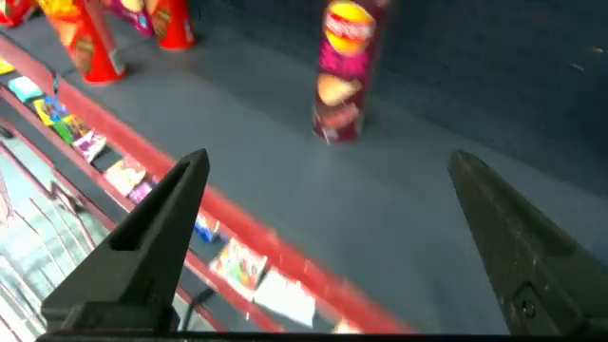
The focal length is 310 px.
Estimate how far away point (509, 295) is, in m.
0.088
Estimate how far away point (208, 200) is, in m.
0.371
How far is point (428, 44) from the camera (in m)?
0.426
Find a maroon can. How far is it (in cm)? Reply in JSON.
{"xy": [355, 18], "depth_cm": 29.5}
